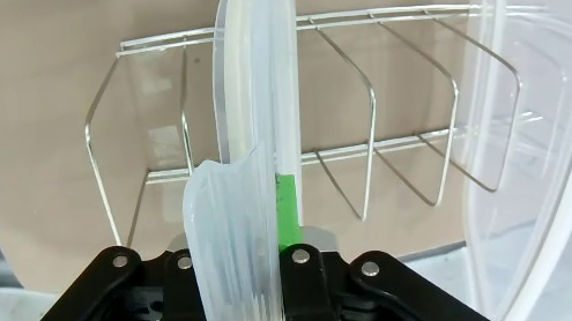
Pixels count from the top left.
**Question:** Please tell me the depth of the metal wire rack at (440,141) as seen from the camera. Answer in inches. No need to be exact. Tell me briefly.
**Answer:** In camera coordinates, the metal wire rack at (440,141) has a depth of 11in.

